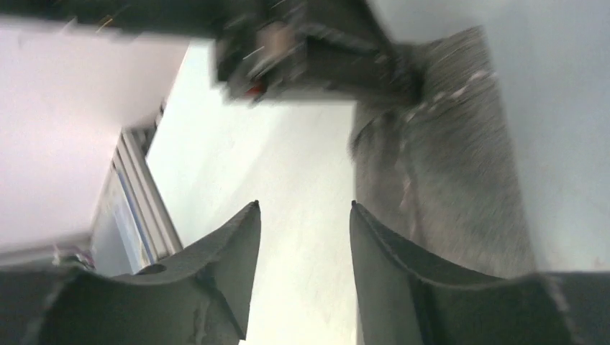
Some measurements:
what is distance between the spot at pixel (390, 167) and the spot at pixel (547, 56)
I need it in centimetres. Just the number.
8.7

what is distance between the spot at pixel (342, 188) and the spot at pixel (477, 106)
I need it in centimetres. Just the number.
9.6

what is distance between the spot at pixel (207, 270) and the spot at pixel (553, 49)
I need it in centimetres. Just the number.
16.6

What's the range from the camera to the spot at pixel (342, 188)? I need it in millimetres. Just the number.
213

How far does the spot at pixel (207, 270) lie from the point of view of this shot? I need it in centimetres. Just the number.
7.6

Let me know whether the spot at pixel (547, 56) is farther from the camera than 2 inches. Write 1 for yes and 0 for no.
1

